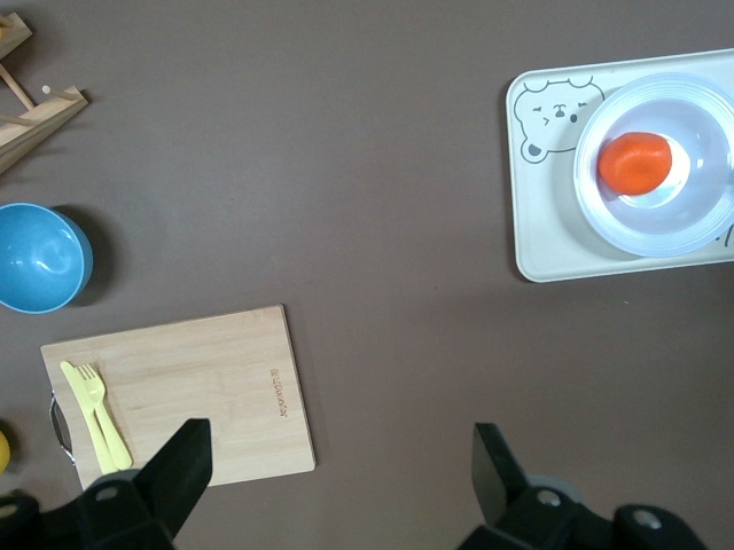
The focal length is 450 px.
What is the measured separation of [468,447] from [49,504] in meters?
0.606

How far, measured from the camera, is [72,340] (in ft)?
1.925

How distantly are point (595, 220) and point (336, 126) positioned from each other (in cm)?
35.6

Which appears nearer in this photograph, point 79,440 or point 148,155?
point 148,155

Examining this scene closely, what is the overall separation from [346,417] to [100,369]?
338mm

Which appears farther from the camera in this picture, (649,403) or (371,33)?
(649,403)

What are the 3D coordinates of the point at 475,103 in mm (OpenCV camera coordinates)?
(132, -223, 559)

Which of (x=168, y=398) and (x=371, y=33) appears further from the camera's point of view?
(x=168, y=398)

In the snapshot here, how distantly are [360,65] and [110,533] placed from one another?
56.3cm

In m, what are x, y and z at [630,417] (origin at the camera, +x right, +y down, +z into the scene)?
(0.365, 0.194, 0.620)

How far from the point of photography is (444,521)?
0.645 meters

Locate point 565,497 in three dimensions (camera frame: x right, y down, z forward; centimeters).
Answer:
(4.6, 5.2, 10.5)

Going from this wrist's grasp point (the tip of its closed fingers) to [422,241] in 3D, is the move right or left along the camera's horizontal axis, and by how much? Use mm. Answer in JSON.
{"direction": "right", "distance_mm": 79}

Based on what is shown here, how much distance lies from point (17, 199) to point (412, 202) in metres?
0.513

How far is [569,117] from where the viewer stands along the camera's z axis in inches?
22.08

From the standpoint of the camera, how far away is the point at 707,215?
579 millimetres

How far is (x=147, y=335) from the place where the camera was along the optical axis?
58.5 centimetres

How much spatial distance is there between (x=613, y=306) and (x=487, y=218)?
0.692ft

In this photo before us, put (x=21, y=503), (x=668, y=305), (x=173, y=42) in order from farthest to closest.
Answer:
(x=668, y=305)
(x=173, y=42)
(x=21, y=503)

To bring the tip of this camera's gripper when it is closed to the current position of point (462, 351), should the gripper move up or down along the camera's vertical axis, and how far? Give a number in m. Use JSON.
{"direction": "down", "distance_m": 0.035}

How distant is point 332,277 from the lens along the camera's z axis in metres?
0.590

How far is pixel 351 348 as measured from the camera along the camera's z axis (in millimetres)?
605

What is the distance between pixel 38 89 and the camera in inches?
21.78

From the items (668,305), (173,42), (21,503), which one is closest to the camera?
(21,503)

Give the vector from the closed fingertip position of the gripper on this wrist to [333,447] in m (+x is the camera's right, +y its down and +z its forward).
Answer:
(-0.043, 0.174, 0.462)

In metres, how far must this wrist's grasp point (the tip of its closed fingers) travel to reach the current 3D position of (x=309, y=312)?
0.439

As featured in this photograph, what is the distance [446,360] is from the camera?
60.9 cm
